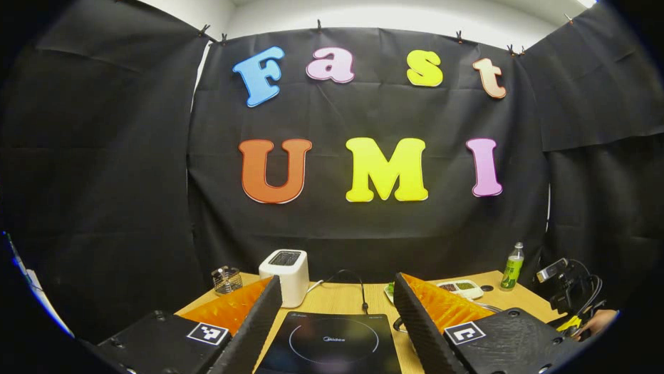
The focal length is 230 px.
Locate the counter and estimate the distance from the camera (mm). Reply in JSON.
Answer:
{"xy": [345, 301], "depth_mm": 668}

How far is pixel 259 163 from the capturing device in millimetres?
937

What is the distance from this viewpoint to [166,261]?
71.6cm

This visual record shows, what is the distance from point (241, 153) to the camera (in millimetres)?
950

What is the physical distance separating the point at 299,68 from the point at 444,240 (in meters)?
1.129

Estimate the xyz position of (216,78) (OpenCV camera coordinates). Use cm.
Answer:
(-64.0, -66.0, 99.0)

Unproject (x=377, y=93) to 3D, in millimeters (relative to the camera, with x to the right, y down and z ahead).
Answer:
(206, -483, 941)

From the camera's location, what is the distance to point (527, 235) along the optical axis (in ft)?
2.643

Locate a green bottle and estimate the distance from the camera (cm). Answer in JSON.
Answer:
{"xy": [514, 266], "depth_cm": 53.7}

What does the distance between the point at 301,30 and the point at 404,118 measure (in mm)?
816

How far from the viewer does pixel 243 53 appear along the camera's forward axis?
994 mm

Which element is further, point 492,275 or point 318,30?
point 318,30

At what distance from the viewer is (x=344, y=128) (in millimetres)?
944

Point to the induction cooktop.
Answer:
(330, 355)

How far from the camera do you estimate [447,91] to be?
91.3 cm

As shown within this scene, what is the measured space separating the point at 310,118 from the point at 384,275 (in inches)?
32.71

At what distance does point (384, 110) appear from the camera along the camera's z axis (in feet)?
3.071

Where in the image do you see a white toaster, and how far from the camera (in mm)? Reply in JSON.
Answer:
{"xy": [286, 273], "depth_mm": 588}

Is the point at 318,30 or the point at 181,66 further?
the point at 318,30

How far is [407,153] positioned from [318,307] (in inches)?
29.78
